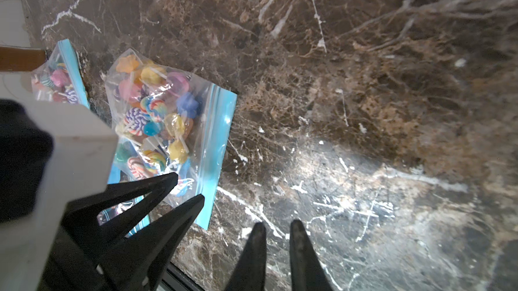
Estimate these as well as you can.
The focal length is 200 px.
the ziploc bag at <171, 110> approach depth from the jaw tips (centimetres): 11.5
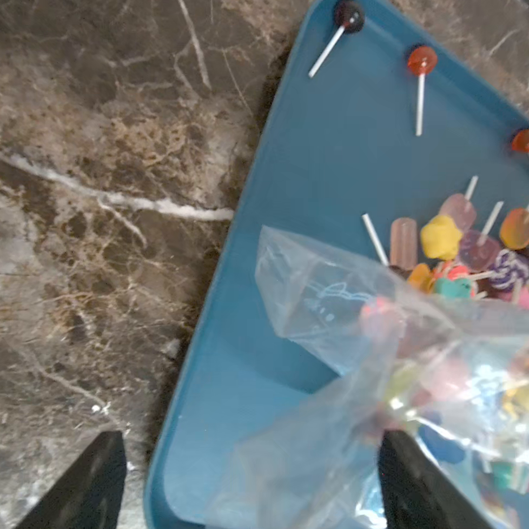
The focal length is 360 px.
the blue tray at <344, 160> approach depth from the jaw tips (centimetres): 12.6
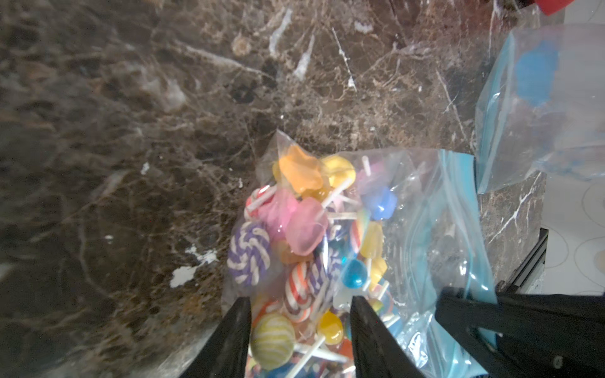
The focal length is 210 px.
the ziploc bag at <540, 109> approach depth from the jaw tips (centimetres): 14.9
